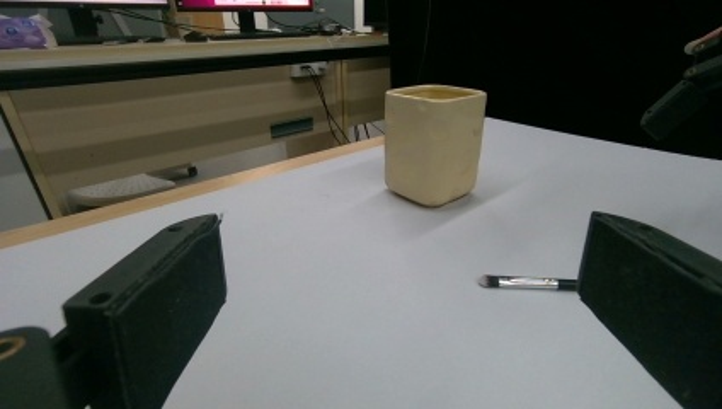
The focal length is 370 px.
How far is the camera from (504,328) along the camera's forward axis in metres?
0.23

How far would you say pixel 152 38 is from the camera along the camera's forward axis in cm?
136.7

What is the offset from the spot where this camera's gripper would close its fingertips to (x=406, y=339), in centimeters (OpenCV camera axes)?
(1.7, 7.4, 11.0)

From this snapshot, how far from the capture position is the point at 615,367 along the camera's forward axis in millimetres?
202

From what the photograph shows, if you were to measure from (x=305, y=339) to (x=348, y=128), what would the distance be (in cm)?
168.8

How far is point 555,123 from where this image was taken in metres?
1.18

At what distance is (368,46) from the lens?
1389 millimetres

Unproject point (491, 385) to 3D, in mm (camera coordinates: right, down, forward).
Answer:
(68, 95, 193)

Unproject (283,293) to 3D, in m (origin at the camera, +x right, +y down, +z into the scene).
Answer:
(-0.056, 0.064, 0.265)

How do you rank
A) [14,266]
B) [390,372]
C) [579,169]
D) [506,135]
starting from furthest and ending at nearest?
[506,135]
[579,169]
[14,266]
[390,372]

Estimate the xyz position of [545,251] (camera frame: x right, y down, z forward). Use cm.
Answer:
(15.2, 3.9, 30.5)

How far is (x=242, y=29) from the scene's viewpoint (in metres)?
1.77

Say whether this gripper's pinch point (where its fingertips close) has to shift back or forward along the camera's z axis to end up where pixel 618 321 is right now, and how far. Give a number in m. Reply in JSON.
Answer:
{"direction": "back", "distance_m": 0.036}

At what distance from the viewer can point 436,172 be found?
35.6cm

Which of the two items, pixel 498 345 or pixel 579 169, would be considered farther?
pixel 579 169

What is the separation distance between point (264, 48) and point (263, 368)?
133.8cm

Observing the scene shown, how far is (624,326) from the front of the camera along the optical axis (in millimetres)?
77

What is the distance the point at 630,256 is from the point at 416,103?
283mm

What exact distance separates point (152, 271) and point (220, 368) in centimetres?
16.7

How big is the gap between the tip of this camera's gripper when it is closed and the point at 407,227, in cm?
23.6

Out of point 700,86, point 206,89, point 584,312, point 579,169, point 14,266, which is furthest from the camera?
point 206,89

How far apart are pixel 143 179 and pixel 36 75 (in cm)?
102.7

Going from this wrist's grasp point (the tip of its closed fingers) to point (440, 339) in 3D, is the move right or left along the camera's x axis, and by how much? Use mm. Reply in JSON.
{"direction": "right", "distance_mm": 38}

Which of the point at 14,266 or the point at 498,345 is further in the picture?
the point at 14,266

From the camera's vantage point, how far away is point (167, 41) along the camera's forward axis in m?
1.38

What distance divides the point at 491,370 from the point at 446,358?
24 millimetres

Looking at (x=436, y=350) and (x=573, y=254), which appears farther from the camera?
(x=573, y=254)
